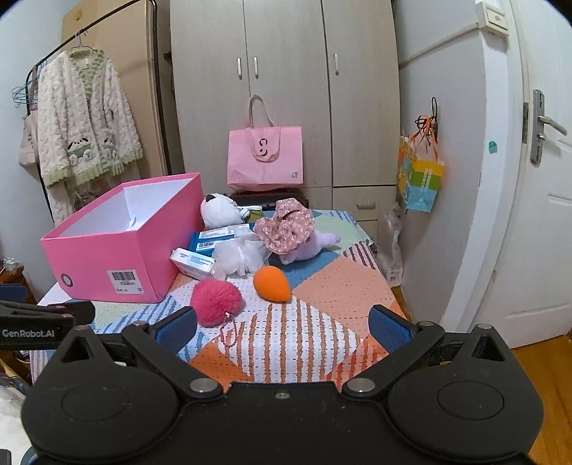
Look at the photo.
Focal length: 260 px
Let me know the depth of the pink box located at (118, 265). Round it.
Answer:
0.30 m.
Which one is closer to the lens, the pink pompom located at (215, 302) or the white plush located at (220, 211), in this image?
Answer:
The pink pompom.
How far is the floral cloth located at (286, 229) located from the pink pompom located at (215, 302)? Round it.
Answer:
0.13 m.
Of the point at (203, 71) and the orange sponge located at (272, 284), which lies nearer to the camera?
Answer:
The orange sponge located at (272, 284).
